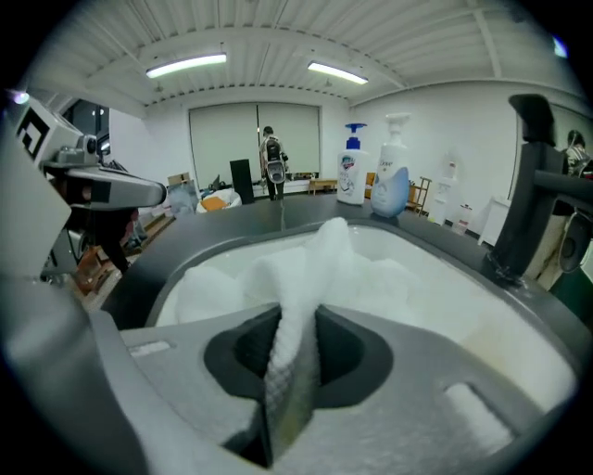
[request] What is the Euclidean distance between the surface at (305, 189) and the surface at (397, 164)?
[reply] approx. 4.20 metres
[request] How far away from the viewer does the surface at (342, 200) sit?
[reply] approx. 0.31 metres
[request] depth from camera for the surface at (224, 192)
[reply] approx. 2.82 metres
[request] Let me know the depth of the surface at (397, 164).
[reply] approx. 0.18 metres
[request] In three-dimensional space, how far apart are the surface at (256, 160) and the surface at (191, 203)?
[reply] approx. 2.01 metres
